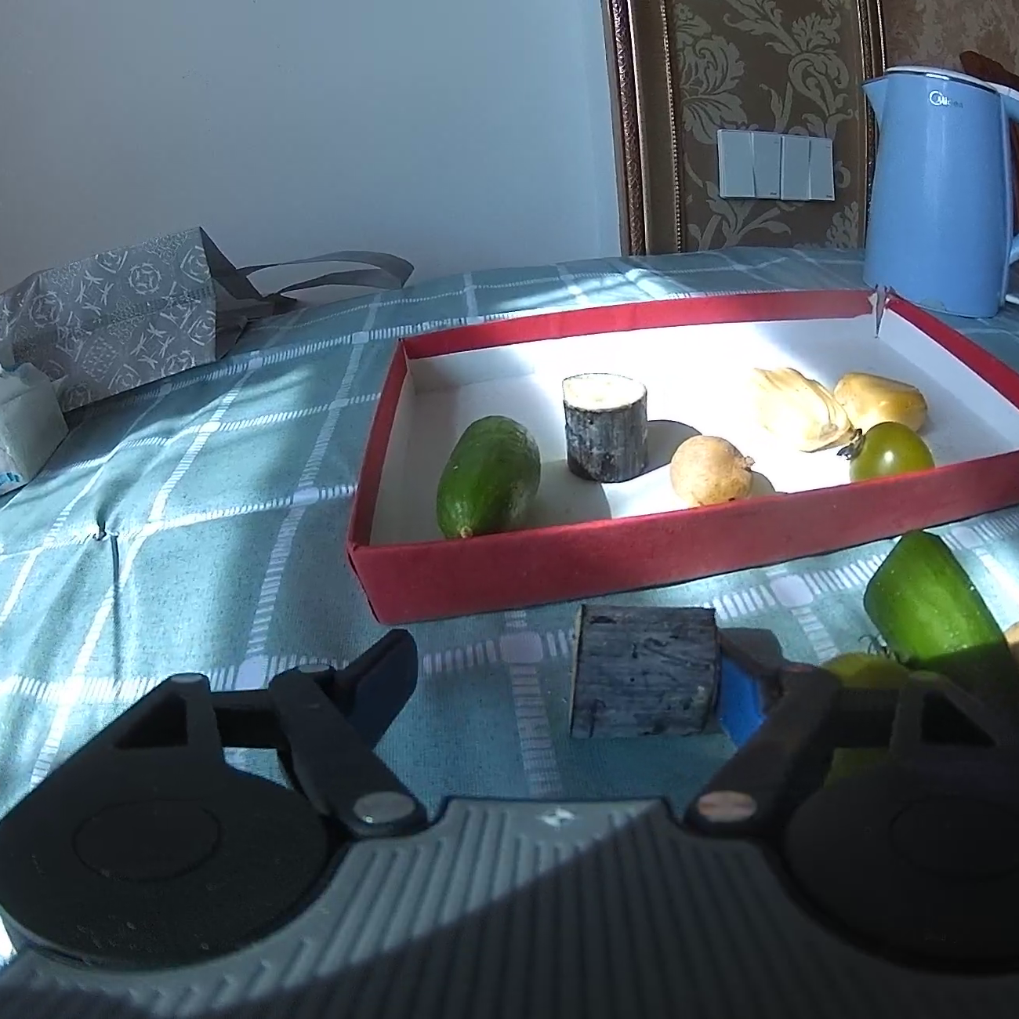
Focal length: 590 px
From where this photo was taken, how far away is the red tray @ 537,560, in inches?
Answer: 6.7 inches.
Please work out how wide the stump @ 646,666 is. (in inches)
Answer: 1.3 inches.
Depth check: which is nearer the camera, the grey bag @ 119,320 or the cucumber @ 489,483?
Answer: The cucumber.
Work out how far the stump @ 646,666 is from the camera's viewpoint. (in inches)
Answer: 4.8 inches.
